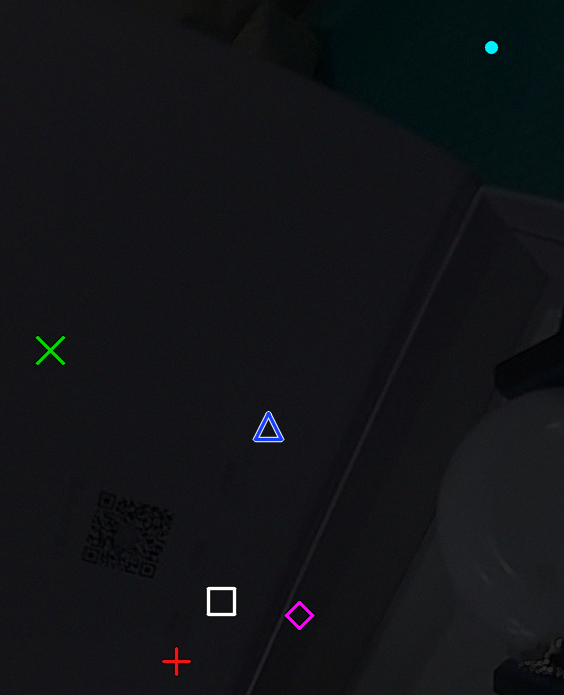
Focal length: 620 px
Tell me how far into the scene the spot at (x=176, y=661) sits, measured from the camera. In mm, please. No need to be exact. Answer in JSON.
{"value_mm": 142}
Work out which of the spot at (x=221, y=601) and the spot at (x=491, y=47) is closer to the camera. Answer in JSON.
{"value": "spot at (x=221, y=601)"}
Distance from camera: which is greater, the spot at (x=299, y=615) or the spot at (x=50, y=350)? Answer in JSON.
{"value": "spot at (x=299, y=615)"}
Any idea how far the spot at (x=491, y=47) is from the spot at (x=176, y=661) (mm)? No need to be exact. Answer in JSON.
{"value_mm": 242}
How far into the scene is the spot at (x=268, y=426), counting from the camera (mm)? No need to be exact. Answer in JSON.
{"value_mm": 139}
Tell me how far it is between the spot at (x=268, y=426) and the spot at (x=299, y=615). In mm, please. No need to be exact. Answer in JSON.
{"value_mm": 54}
